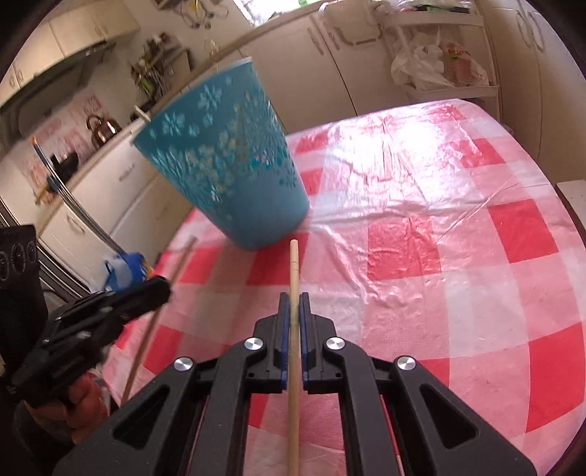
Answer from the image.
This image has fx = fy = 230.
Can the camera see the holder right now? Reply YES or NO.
YES
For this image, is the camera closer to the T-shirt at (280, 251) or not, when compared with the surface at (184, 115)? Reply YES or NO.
I'd need a view that shows the T-shirt, and this one doesn't.
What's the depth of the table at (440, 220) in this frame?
about 15.2 cm
